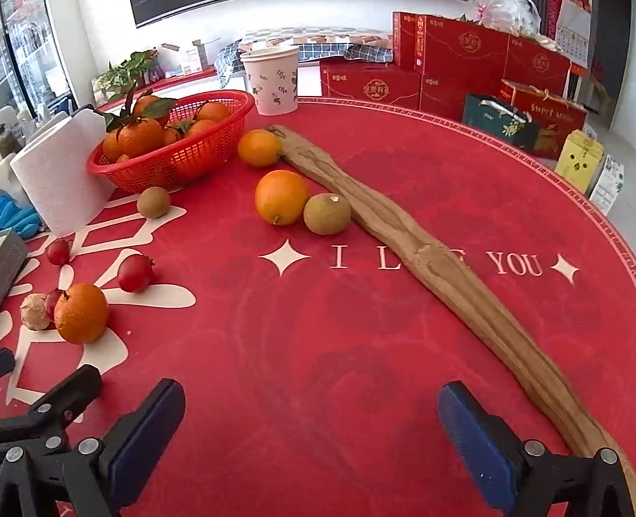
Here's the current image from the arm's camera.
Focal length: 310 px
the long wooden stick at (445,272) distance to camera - 15 cm
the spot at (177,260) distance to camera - 18 cm
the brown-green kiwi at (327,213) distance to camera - 17 cm
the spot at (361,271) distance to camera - 17 cm
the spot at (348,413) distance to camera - 11 cm
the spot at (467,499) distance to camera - 8 cm
